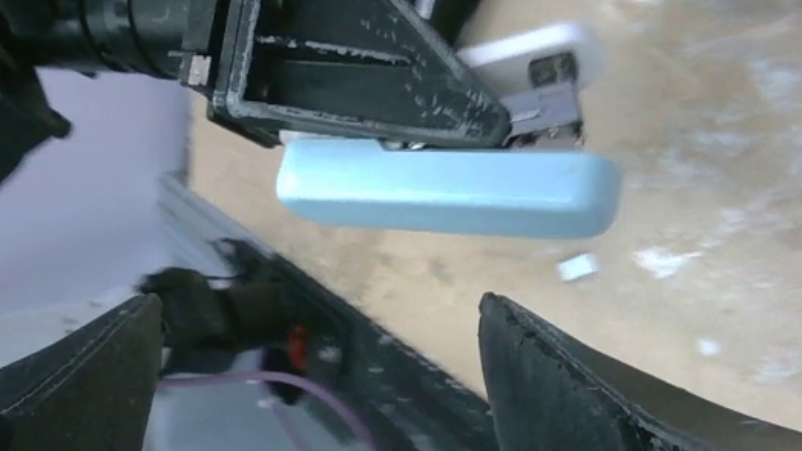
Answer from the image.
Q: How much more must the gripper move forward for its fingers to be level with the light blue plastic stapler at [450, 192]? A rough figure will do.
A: About 2 inches.
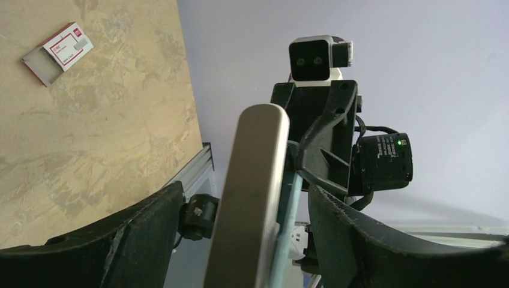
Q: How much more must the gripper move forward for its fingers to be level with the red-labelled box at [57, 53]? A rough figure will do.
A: About 10 inches.
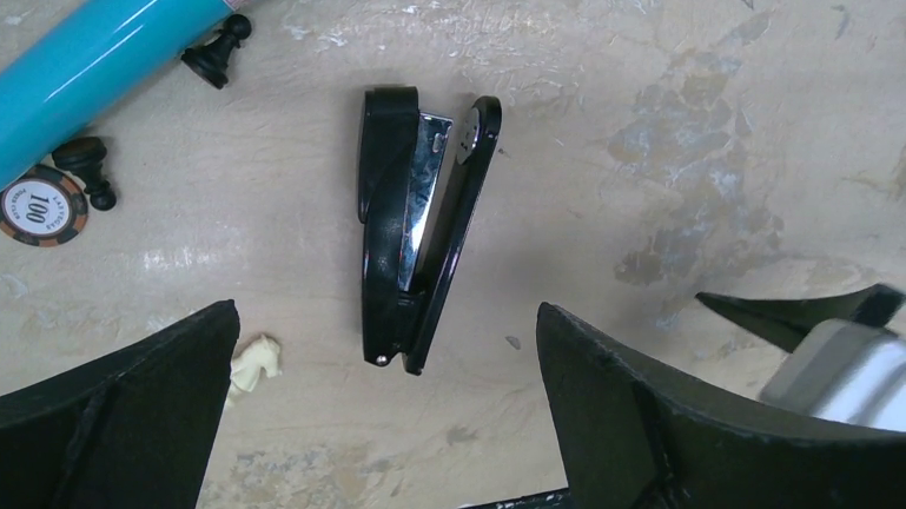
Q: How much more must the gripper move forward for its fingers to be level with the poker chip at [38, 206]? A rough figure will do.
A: About 3 inches.
